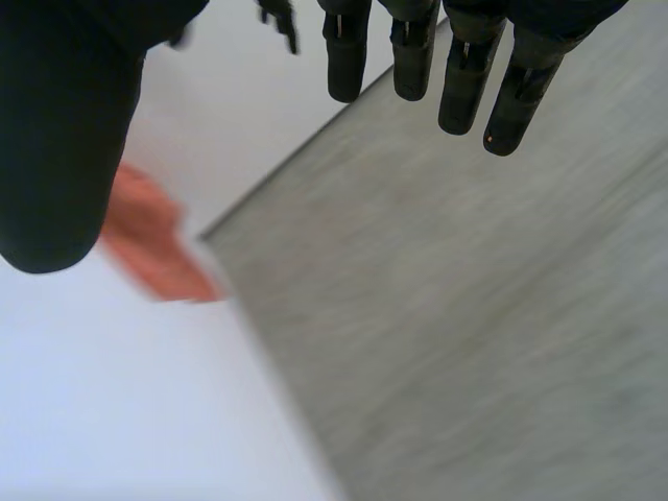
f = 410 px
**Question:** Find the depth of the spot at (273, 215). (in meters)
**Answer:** About 0.934 m.

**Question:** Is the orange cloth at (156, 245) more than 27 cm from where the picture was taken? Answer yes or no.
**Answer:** Yes.

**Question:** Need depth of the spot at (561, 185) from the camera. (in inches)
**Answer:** About 26.3 in.

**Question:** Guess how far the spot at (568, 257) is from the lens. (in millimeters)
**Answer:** About 615 mm.

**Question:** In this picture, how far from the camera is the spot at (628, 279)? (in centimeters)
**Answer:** About 56.6 cm.

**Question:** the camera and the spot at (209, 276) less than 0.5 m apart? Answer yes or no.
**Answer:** No.

